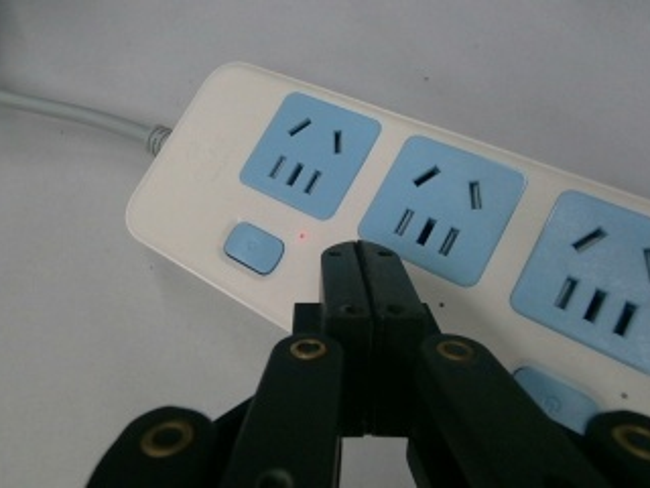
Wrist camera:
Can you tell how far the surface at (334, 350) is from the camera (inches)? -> 2.7 inches from the camera.
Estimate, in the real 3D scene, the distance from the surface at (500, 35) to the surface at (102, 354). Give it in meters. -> About 0.188 meters.
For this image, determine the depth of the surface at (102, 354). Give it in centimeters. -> I'd estimate 16.3 centimeters.
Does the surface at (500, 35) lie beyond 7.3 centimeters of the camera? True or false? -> True
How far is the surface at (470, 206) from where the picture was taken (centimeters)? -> I'd estimate 11.6 centimeters.
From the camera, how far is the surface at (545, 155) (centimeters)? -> 14.4 centimeters.
